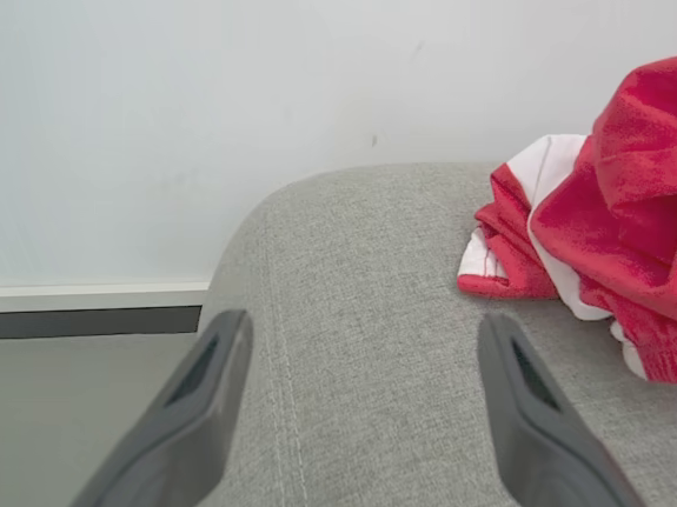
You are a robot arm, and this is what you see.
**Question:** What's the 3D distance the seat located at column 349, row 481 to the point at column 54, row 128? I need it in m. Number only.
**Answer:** 0.496

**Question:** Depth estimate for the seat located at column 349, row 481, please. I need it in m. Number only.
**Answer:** 0.181

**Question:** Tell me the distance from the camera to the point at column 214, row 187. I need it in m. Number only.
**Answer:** 0.612

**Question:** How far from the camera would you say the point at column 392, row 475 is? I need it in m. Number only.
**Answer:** 0.178

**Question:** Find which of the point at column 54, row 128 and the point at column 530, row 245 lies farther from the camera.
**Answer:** point at column 54, row 128

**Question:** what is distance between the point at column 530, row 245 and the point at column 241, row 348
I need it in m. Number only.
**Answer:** 0.166

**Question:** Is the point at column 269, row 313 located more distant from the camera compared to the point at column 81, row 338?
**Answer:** no

